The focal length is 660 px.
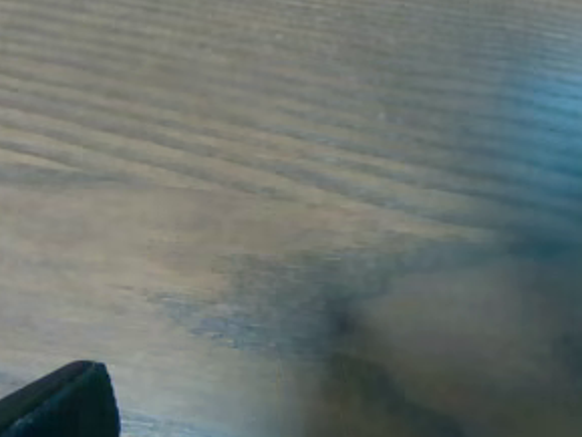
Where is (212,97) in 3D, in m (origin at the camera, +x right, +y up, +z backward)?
(-0.026, 0.042, -0.230)

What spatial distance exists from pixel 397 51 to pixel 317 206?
64 mm

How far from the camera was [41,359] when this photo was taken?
20.7cm

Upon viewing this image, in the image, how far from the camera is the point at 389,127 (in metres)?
0.216

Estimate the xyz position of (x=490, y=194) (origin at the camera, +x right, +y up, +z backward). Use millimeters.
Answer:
(63, 8, -202)

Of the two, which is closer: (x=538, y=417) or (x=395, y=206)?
(x=538, y=417)

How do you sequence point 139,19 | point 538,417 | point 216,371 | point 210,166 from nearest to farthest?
1. point 538,417
2. point 216,371
3. point 210,166
4. point 139,19

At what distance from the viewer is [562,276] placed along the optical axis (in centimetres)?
18.9

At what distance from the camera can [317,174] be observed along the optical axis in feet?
0.701

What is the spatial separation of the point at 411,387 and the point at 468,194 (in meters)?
0.062

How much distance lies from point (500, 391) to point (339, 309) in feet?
0.170

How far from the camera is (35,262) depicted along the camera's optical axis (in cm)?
21.8

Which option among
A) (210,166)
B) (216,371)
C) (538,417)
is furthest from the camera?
(210,166)

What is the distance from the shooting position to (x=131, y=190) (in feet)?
0.728

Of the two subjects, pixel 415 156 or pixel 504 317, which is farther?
pixel 415 156

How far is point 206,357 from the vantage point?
199 mm

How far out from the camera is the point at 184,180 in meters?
0.220

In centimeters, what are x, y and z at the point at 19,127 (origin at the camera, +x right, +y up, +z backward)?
(-9.0, 3.1, -23.7)

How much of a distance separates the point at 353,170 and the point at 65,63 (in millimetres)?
111

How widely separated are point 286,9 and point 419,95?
0.200ft

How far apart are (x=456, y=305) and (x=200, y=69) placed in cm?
12.0

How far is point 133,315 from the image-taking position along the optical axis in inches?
8.15

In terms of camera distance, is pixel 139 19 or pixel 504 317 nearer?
pixel 504 317
